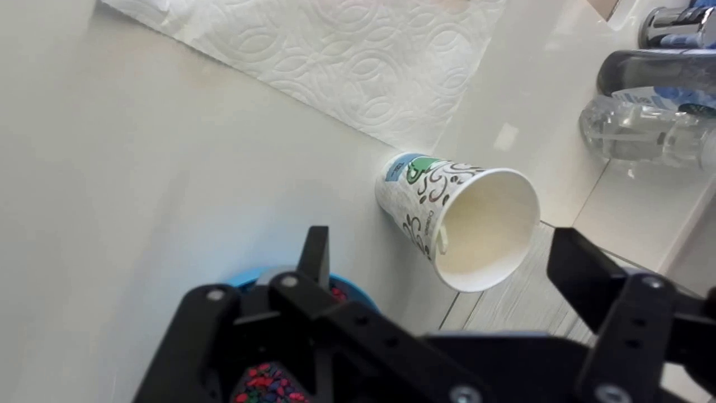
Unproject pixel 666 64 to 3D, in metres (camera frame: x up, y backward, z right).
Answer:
(0.122, -0.363, 0.270)

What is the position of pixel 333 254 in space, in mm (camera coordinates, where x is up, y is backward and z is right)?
(-46, -359, -25)

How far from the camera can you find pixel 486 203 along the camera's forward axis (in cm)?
30.0

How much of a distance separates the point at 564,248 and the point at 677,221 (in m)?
0.34

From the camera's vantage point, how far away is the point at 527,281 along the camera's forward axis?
1.546 ft

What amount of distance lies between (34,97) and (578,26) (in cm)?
43.2

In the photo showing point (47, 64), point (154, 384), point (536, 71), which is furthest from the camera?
point (536, 71)

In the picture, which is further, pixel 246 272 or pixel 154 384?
pixel 246 272

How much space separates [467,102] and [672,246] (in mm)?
247

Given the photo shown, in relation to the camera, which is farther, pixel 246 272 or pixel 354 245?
pixel 354 245

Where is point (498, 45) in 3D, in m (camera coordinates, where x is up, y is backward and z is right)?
(0.136, -0.354, 0.118)

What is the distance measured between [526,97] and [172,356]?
1.250 feet

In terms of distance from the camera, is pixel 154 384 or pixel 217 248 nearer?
pixel 154 384

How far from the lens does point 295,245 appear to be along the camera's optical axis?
34.2cm

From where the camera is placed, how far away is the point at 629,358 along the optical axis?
78mm

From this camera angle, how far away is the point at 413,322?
423mm

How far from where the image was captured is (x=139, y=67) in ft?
0.85

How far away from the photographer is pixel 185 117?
27.8 centimetres

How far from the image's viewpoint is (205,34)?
26.3 cm

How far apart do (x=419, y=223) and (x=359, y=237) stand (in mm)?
96

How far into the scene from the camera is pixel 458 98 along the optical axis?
355mm

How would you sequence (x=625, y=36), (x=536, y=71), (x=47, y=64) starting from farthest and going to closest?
(x=625, y=36)
(x=536, y=71)
(x=47, y=64)

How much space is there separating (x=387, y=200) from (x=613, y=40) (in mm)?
288
